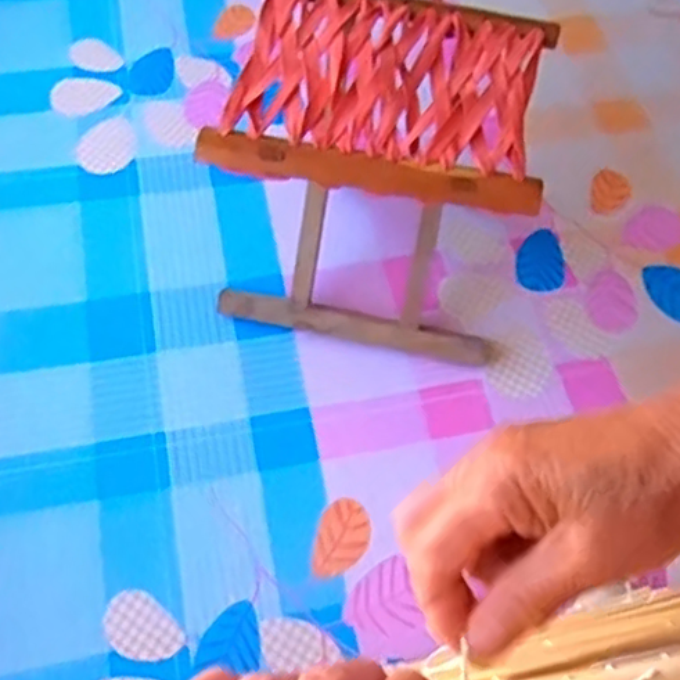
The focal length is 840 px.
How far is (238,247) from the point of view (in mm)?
932

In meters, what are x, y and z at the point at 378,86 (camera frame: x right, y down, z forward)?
(0.033, -0.212, 0.703)

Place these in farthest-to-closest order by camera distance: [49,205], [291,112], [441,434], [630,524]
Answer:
[49,205], [441,434], [291,112], [630,524]

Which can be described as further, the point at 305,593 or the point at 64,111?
the point at 64,111

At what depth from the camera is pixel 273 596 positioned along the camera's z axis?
2.424ft

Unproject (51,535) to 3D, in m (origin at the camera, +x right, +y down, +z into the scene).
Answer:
(-0.254, 0.172, 0.748)

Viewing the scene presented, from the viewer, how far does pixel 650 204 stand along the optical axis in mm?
955

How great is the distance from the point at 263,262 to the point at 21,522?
0.357m

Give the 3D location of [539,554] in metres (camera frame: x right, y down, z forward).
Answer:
(0.064, 0.069, 0.267)

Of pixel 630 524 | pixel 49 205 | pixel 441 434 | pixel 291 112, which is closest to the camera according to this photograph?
pixel 630 524

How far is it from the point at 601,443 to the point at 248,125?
19.66 inches

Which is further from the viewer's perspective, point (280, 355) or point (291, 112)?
point (280, 355)

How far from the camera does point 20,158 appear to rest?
0.956 metres

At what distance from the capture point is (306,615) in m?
0.732

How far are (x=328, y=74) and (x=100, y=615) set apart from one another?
499 millimetres

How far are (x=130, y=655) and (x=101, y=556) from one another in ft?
0.297

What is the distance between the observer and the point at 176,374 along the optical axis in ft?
2.759

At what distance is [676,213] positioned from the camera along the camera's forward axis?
0.940 meters

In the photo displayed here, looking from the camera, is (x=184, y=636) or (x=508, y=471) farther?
(x=184, y=636)

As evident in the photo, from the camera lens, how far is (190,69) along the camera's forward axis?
103.5 centimetres

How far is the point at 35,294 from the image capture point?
0.875 m

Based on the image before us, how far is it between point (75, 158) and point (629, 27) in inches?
28.63

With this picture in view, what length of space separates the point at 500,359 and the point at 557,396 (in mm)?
68
